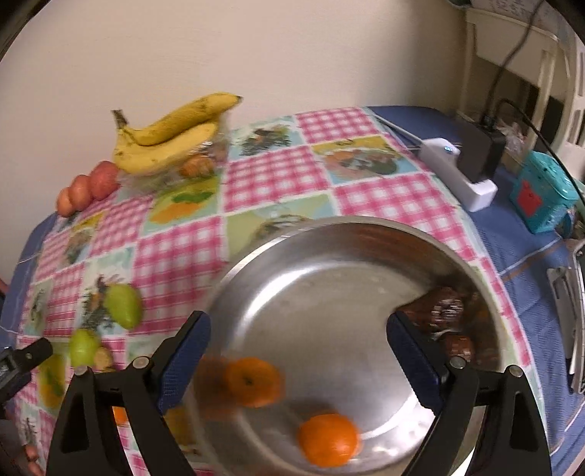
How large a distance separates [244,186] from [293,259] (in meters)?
0.133

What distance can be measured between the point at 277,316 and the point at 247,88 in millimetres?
390

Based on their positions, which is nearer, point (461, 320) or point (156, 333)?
point (461, 320)

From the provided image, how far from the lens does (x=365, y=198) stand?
9.44 inches

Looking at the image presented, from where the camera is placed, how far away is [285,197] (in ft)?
0.846

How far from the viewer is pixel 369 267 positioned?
19.5cm

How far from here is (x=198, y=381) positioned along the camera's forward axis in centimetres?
13.4

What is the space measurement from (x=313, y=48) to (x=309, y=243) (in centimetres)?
36.6

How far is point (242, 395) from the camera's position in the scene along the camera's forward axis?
0.417 ft

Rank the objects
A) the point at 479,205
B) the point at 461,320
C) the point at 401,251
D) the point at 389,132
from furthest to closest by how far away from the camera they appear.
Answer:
1. the point at 389,132
2. the point at 479,205
3. the point at 401,251
4. the point at 461,320

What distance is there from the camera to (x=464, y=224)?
0.202m

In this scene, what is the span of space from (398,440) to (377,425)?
0.88 inches

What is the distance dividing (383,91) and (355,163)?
258 millimetres

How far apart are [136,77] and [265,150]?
0.312 metres

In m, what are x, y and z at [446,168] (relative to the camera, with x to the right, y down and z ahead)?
(0.192, -0.090, 0.241)

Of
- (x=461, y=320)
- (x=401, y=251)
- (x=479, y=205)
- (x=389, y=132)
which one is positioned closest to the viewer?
(x=461, y=320)

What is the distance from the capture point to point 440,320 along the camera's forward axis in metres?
0.137

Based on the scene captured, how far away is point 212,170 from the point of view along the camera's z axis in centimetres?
32.1

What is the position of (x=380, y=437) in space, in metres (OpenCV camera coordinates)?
(0.062, 0.141, 0.113)

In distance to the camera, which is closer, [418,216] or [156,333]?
[156,333]

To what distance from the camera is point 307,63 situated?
34.2 cm

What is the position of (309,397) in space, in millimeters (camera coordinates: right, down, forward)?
(12, 115, 142)

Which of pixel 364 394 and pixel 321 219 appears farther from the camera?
pixel 321 219
